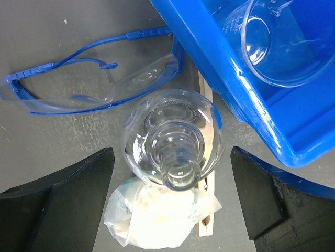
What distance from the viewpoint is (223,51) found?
3.87 inches

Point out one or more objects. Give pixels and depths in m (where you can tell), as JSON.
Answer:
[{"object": "clear round glass flask", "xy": [172, 139]}, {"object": "white powder bag", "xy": [157, 217], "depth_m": 0.177}, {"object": "blue bin", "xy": [220, 69], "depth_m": 0.101}]

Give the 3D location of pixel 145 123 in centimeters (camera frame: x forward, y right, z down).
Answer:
(13.9, -1.7, -0.2)

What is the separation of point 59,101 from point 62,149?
0.047m

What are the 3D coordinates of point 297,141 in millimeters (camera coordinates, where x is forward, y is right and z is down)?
(124, 78, 9)

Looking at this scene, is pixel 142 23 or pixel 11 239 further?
pixel 142 23

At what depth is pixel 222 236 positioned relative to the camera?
0.244 m

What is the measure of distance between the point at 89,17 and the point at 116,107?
0.076 meters

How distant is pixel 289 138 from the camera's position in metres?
0.129

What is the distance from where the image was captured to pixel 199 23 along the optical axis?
0.307ft

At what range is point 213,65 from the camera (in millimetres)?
101

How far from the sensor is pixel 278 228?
8.2cm

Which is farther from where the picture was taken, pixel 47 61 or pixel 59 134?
pixel 59 134

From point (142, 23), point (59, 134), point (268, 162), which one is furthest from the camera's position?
point (268, 162)

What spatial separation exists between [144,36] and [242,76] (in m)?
0.096

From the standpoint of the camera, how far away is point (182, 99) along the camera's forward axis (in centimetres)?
14.3

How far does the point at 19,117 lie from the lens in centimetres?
18.4

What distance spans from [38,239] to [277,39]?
0.678 ft
